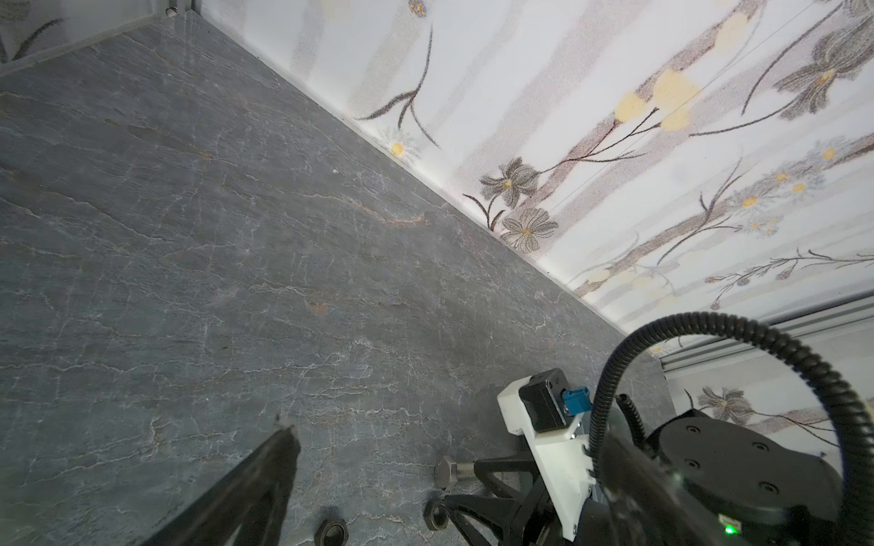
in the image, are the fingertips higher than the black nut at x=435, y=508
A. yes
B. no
A. yes
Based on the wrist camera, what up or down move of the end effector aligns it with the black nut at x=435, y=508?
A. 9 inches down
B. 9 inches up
A. 9 inches down
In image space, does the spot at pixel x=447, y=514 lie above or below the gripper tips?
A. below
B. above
A. below
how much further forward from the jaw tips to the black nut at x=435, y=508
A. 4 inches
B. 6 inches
A. 4 inches
